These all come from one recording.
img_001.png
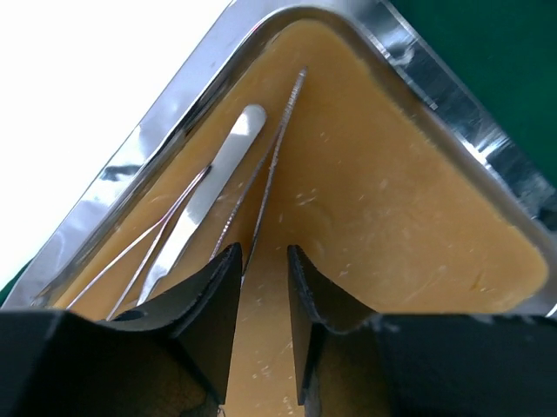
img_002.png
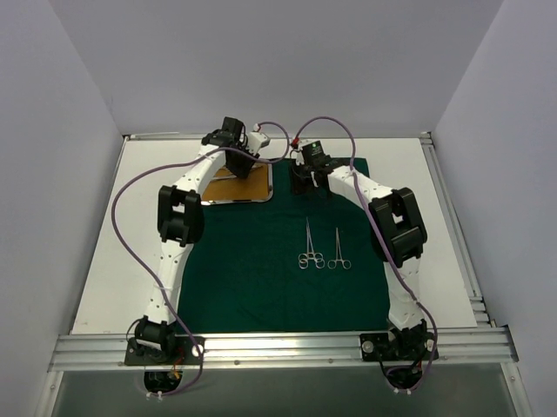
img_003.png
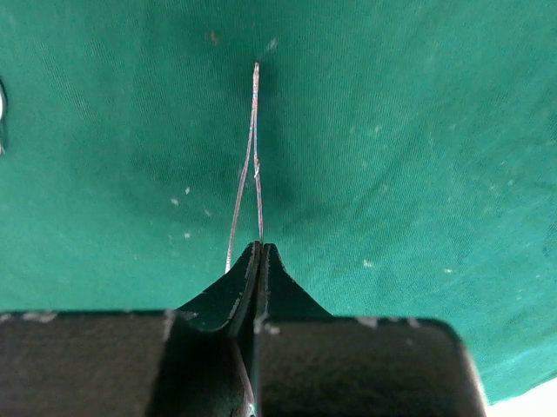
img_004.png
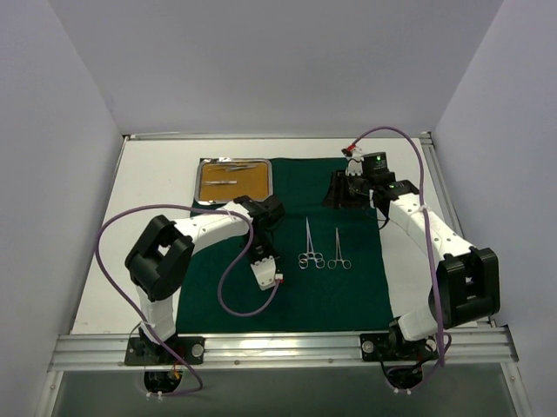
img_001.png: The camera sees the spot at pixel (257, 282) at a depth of 16.0 cm.
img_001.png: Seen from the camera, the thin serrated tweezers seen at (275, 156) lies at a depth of 14.0 cm.
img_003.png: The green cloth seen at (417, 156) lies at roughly 13.1 cm from the camera.
